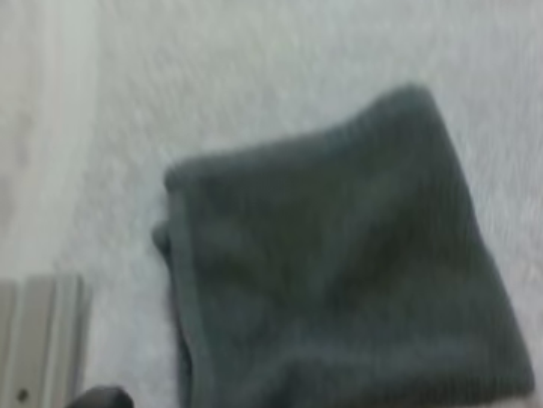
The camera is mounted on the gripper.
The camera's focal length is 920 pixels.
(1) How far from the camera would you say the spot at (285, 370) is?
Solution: 37.8 cm.
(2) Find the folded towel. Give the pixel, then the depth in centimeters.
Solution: (335, 272), 40.9 cm
